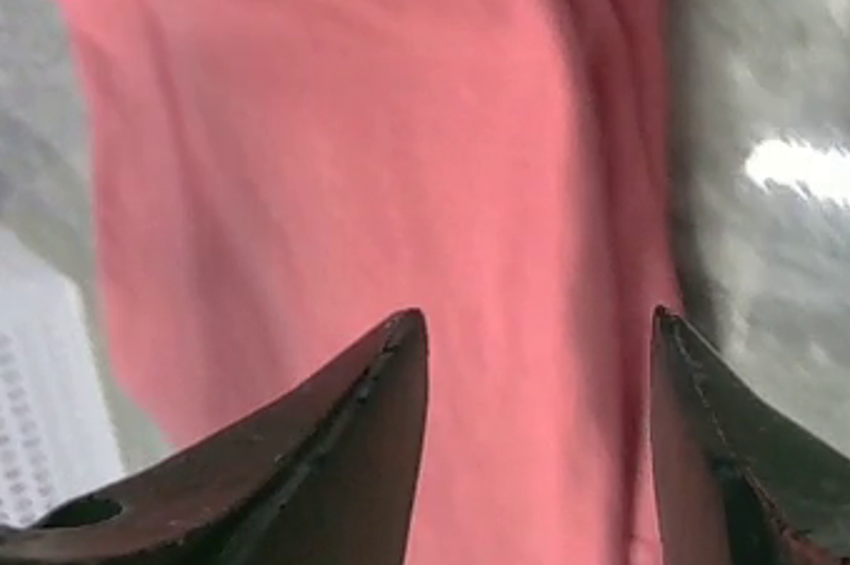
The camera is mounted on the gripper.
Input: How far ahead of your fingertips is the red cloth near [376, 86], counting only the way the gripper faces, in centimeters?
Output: Only counting the approach direction, the red cloth near [376, 86] is forward of the fingertip plane by 8.9 cm.
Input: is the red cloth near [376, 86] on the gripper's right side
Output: Nope.
